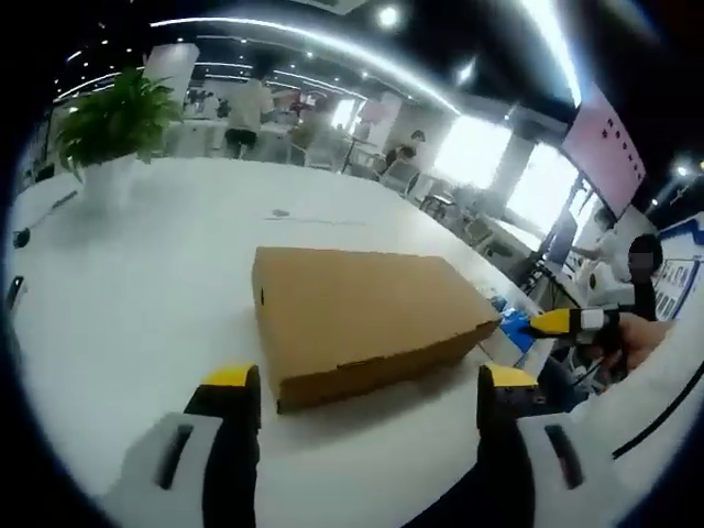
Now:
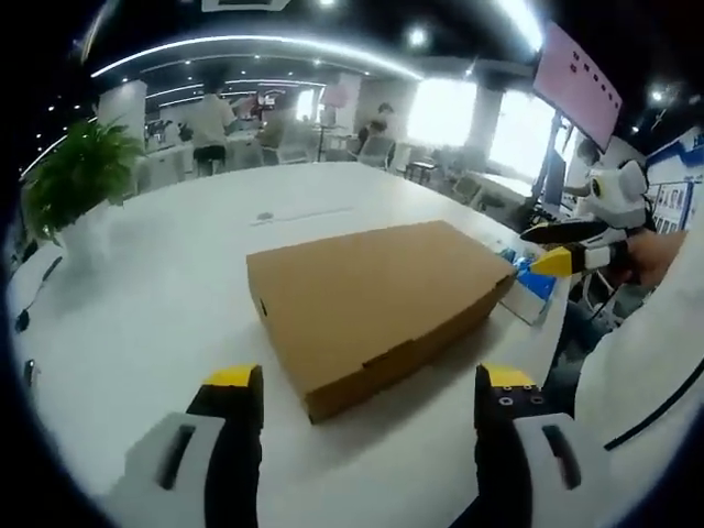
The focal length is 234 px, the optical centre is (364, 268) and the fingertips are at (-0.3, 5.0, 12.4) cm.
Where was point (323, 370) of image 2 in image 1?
[303, 362]
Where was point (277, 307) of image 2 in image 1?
[275, 299]
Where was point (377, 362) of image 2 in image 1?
[351, 368]
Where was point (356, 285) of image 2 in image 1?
[349, 298]
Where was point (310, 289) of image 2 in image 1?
[308, 291]
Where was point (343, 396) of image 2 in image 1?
[314, 393]
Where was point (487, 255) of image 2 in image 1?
[477, 299]
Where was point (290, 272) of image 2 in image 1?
[294, 271]
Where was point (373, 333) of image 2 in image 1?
[353, 343]
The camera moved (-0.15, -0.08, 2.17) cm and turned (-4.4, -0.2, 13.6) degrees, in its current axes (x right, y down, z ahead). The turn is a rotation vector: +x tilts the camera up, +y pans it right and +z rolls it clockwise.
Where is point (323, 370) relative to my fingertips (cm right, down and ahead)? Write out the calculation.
Match in image 1: (303, 362)
Lens distortion: too large to triangulate
Depth by eye ≈ 13.0 cm
Right of the camera ≈ -2.5 cm
Down from the camera ≈ 6.1 cm
From the fingertips = (right, down, depth) - fingertips = (-2.5, 6.1, 13.0) - (-0.3, 5.0, 12.4) = (-2.2, 1.1, 0.6) cm
Between the fingers? maybe
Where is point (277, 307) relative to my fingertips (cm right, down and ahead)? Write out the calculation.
Match in image 1: (275, 299)
Lens distortion: small
With the camera's turn undone = (275, 299) rotated by (4.4, 0.2, -13.6) degrees = (284, 301)
Shift in x = 284 - 277 = 7 px, too small to triangulate
Depth by eye ≈ 16.5 cm
Right of the camera ≈ -6.5 cm
Down from the camera ≈ 2.9 cm
From the fingertips = (right, down, depth) - fingertips = (-6.5, 2.9, 16.5) - (-0.3, 5.0, 12.4) = (-6.2, -2.1, 4.1) cm
Between the fingers? no
